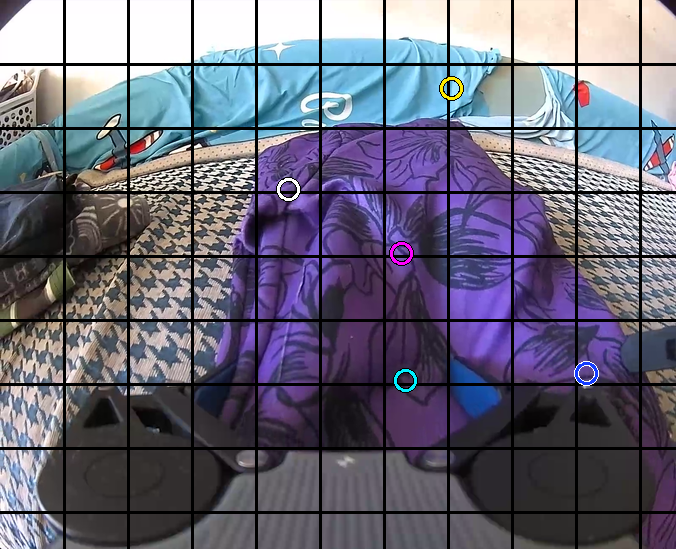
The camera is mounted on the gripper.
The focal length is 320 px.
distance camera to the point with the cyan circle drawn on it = 13.0 cm
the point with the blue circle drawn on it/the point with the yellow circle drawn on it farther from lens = the point with the yellow circle drawn on it
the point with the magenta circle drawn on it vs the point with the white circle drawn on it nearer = the point with the magenta circle drawn on it
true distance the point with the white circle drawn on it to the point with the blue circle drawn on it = 20.2 cm
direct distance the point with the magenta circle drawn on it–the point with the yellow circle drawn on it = 38.6 cm
